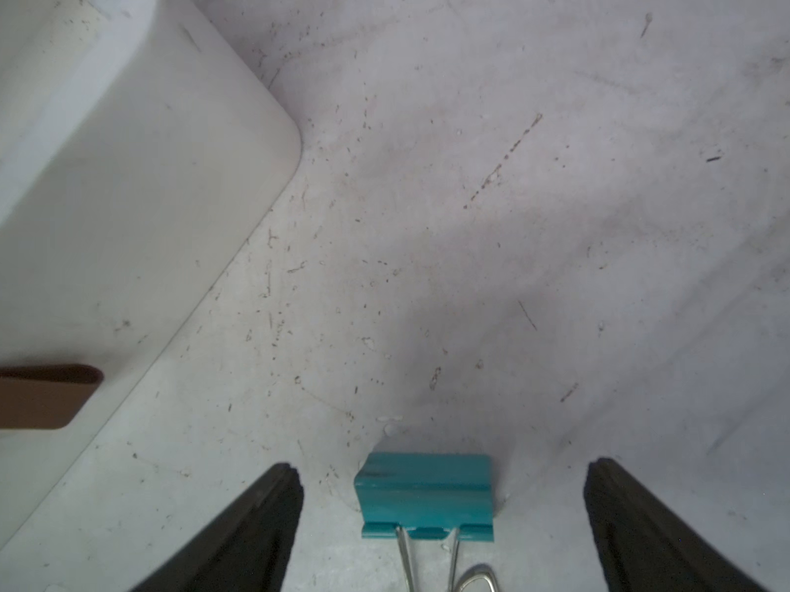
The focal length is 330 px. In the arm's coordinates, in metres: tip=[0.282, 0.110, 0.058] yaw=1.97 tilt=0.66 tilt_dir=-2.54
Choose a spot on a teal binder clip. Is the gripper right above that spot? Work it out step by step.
Teal binder clip: at (424, 487)
Spot straight below the gripper: (457, 440)
Error right in the image ≈ -0.011 m
Error up in the image ≈ -0.013 m
Image right, in the arm's axes = (cos(yaw), sin(yaw)) = (cos(1.97), sin(1.97)) = (-0.389, 0.921)
Image up, in the arm's axes = (-sin(yaw), cos(yaw)) = (-0.921, -0.389)
Move = error right × image right + error up × image up = -0.011 × (-0.389, 0.921) + (-0.013) × (-0.921, -0.389) = (0.016, -0.005) m
Target = tip + move = (0.282, 0.110) + (0.016, -0.005) = (0.298, 0.105) m
Distance to move = √(0.016² + (-0.005)²) = 0.017 m
Lined up (within 0.02 m)? 0.017 < 0.02, so yes
